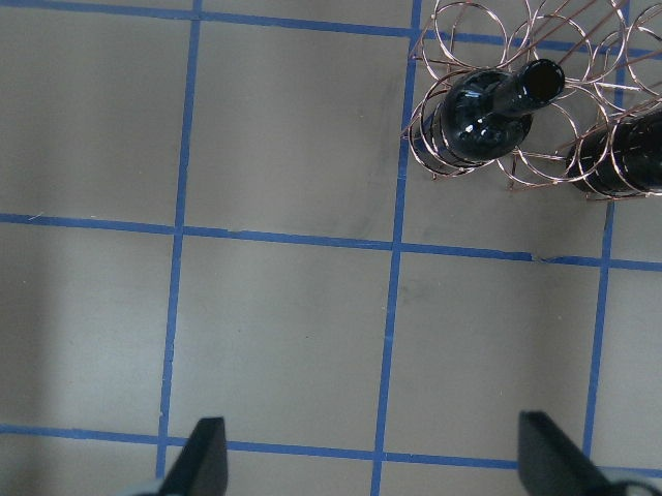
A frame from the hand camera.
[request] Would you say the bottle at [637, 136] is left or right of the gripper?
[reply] To reach the bottle at [637, 136], the hand has to go right.
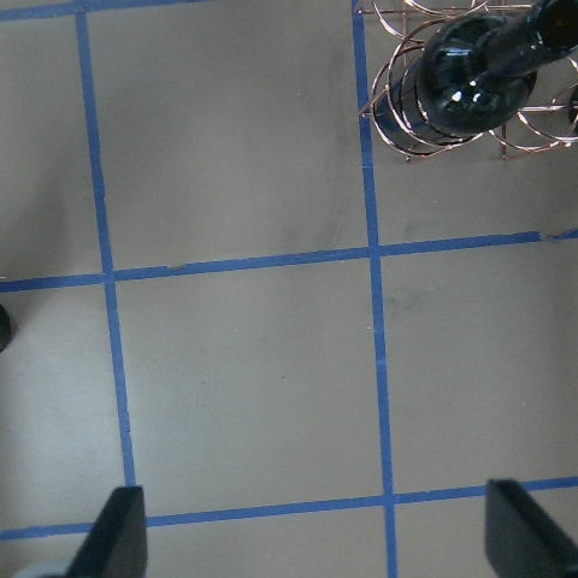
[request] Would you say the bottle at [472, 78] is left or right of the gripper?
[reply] To reach the bottle at [472, 78], the hand has to go right.
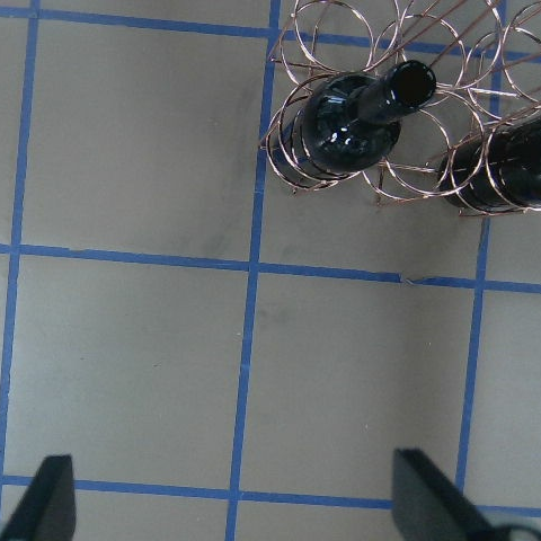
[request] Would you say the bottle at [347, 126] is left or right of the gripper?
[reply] To reach the bottle at [347, 126], the hand has to go right.
